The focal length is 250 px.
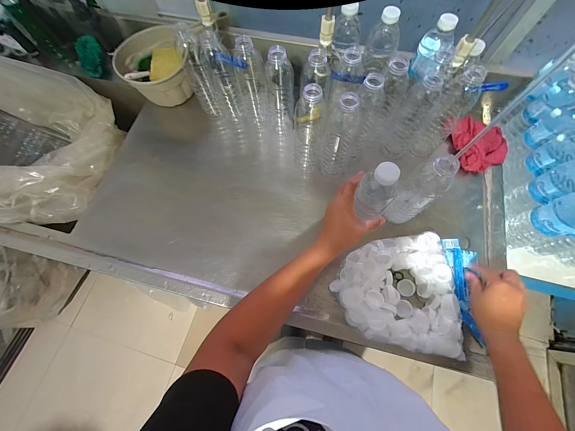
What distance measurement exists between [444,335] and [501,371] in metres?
0.079

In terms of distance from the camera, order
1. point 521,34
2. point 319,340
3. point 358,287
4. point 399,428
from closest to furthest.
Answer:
point 399,428, point 358,287, point 521,34, point 319,340

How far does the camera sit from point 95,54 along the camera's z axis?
70.7 cm

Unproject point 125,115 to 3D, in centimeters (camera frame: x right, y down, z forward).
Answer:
(-50.3, -30.9, 77.5)

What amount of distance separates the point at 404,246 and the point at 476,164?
10.18 inches

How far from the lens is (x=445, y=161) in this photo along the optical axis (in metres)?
0.358

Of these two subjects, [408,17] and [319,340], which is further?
[319,340]

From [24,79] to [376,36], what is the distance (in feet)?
2.647

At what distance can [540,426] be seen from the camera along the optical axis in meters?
0.313

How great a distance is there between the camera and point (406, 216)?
497 mm

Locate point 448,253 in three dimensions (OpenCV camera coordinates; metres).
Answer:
(0.326, 0.078, 0.506)

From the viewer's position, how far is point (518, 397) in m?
0.339

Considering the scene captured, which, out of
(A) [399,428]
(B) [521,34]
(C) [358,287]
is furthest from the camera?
(B) [521,34]

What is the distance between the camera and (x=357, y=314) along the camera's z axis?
1.434 feet

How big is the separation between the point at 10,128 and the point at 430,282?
1.154 metres

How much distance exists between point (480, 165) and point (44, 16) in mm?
1129

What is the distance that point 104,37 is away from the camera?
0.643m

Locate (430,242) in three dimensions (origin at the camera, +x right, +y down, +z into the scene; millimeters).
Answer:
(278, 53, 488)

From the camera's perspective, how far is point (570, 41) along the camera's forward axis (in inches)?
19.46

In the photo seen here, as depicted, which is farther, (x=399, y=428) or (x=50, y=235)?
(x=50, y=235)

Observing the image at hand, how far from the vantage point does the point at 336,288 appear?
47.8cm

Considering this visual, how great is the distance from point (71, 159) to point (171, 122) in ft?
0.789

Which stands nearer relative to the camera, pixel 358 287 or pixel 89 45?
pixel 358 287
